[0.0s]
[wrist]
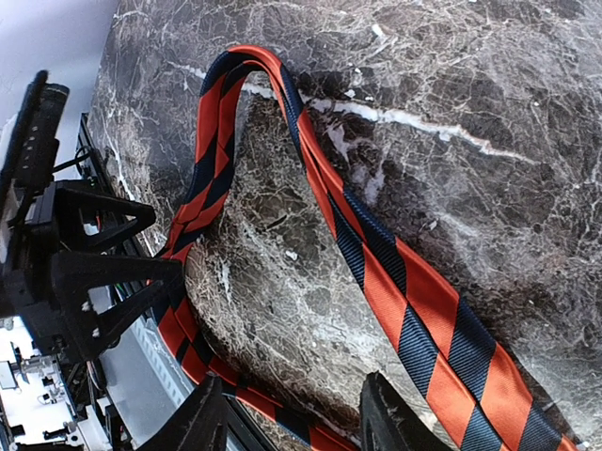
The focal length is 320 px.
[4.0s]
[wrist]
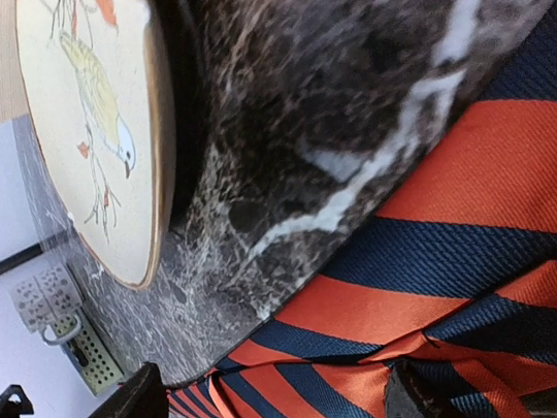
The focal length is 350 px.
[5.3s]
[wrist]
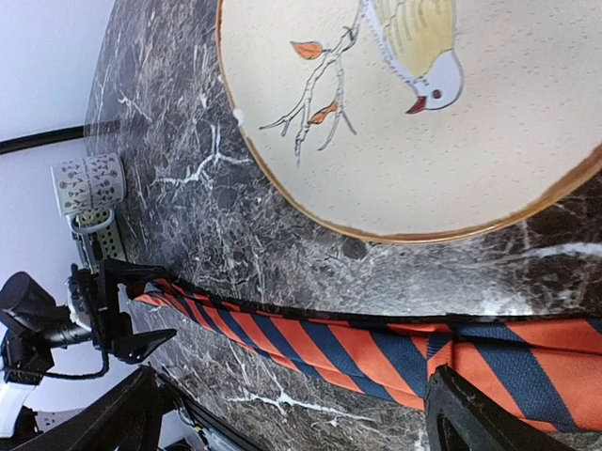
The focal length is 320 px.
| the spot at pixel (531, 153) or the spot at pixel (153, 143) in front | the spot at pixel (531, 153) |
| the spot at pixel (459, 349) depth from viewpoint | 0.124 metres |
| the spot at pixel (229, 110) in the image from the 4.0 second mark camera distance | 0.104 metres |
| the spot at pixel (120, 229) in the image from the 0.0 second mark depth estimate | 0.227 metres |
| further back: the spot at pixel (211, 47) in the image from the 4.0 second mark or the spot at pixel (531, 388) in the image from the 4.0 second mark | the spot at pixel (211, 47) in the image from the 4.0 second mark |
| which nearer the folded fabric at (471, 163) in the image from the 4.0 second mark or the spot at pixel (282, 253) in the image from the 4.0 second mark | the folded fabric at (471, 163) in the image from the 4.0 second mark |
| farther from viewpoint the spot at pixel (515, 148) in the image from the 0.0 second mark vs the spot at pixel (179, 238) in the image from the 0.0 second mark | the spot at pixel (179, 238) in the image from the 0.0 second mark |
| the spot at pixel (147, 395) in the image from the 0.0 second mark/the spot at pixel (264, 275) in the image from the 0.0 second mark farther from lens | the spot at pixel (147, 395) in the image from the 0.0 second mark |
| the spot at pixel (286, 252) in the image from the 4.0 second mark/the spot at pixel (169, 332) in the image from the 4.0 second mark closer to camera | the spot at pixel (286, 252) in the image from the 4.0 second mark |
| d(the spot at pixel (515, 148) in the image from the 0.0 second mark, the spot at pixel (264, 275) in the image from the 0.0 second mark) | 0.148 metres |
